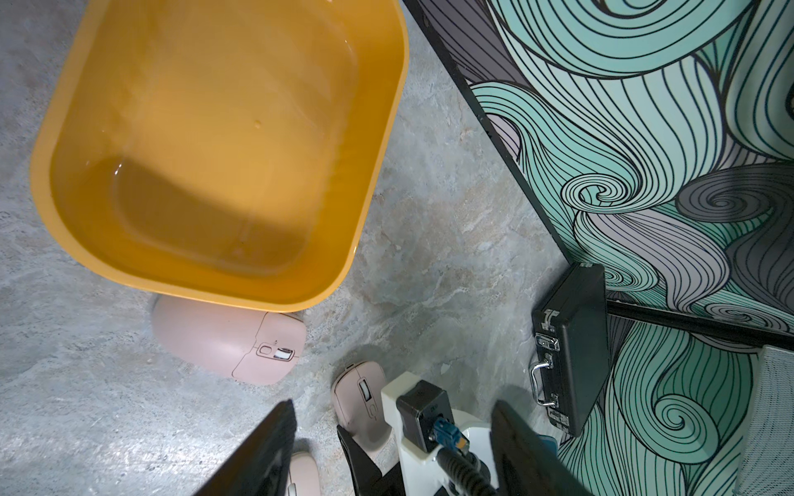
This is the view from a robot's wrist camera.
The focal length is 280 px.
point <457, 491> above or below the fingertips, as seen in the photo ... below
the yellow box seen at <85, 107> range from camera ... 133 millimetres
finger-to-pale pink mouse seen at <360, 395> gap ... 216 millimetres
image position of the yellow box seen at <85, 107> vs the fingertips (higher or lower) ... higher
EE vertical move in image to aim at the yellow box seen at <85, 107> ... up
